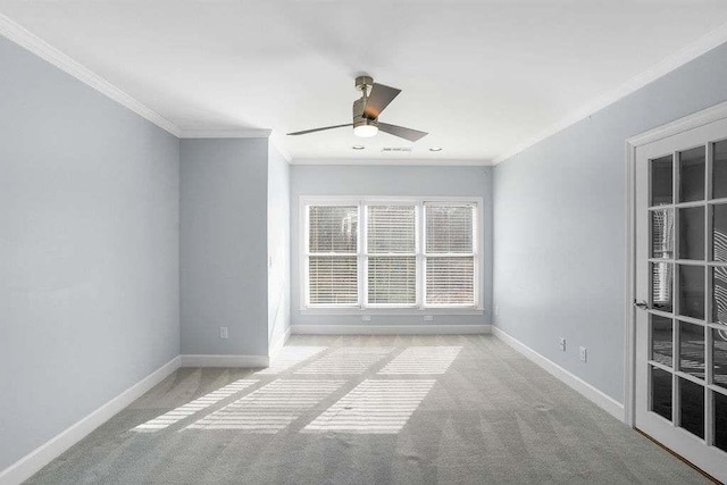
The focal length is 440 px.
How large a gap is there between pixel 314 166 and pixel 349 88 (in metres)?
3.11

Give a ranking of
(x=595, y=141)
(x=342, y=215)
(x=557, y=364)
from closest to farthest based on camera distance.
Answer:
1. (x=595, y=141)
2. (x=557, y=364)
3. (x=342, y=215)

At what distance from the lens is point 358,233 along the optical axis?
6.45 meters

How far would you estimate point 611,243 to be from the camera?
11.5 feet

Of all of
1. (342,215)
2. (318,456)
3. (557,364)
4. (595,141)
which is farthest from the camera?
(342,215)

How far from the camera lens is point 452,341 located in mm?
6023

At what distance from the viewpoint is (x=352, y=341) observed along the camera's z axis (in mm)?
5996

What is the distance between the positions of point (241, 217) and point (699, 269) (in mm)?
3991

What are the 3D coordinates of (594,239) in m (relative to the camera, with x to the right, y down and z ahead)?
(1.97, -0.03, 3.74)

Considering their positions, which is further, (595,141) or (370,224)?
(370,224)

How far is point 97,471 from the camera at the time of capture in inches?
103

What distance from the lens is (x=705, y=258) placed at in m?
2.56

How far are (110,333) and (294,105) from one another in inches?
93.3

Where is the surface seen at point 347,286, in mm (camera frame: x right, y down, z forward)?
(-243, 654, 6480)

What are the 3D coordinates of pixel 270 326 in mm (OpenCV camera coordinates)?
(-1056, 959, 5008)

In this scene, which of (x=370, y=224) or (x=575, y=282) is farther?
(x=370, y=224)

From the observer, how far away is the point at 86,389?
10.2 feet

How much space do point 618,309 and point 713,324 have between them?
92 cm

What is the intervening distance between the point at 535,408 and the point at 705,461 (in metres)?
1.18

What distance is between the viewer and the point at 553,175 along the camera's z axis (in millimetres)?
4508

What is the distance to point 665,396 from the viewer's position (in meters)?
2.94

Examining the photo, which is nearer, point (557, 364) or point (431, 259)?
point (557, 364)

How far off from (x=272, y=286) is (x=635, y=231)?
142 inches
